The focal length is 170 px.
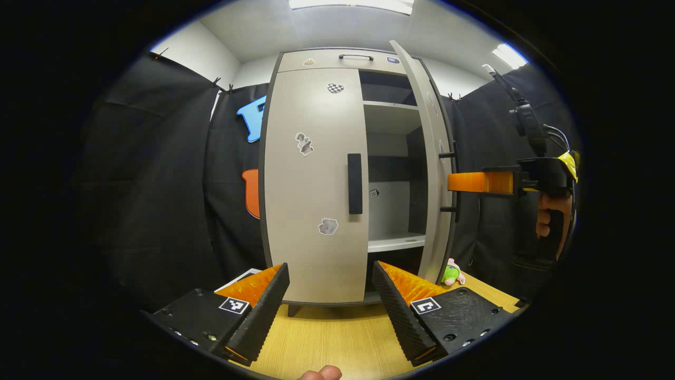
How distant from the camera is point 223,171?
2.507ft

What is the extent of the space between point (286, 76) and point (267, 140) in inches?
9.48

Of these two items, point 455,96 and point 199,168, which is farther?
point 455,96

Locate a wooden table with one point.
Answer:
[327,338]

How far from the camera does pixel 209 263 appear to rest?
25.68 inches

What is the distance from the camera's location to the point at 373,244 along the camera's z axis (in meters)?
0.477

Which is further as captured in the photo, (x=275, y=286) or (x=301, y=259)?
(x=301, y=259)

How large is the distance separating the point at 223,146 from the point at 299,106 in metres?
0.677

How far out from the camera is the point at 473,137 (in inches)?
34.51

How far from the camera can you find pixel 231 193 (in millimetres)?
770

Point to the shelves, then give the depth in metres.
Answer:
(394, 243), 0.467 metres

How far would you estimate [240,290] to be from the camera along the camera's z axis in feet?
0.271

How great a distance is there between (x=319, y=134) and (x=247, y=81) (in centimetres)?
99.5

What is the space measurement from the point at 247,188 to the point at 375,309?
2.761 feet

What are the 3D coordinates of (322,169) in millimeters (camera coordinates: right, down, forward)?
(-32, -61, 378)

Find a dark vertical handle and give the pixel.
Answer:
(355, 183)

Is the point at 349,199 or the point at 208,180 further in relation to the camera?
the point at 208,180

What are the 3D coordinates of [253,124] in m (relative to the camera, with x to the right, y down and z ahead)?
(-0.468, -0.433, 0.793)

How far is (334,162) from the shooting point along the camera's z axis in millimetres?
378

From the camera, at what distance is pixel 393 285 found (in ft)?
0.326
